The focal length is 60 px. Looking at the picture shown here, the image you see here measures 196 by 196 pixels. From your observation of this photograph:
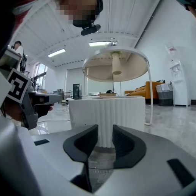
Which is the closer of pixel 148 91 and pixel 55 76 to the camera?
pixel 148 91

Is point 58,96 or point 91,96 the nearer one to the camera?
point 58,96

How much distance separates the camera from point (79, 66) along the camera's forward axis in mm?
3767

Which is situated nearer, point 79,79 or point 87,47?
point 87,47

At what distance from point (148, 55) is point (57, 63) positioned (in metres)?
5.393

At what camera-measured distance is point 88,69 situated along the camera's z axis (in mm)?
453

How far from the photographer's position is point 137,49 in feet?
5.908

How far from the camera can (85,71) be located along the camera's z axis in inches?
19.18

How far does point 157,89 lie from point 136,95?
65.8cm

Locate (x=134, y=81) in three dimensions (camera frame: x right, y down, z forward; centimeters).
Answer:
(190.4, -87.8, 264.1)

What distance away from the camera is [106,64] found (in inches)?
15.50

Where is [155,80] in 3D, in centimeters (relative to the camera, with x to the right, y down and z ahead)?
(174.8, -53.4, 122.0)

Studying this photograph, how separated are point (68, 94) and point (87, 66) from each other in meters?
3.809

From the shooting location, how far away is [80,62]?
12.273 ft

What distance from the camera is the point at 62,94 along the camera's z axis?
369.3 cm

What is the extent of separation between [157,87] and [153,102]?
0.411 meters

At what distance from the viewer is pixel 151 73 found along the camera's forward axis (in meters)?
1.351
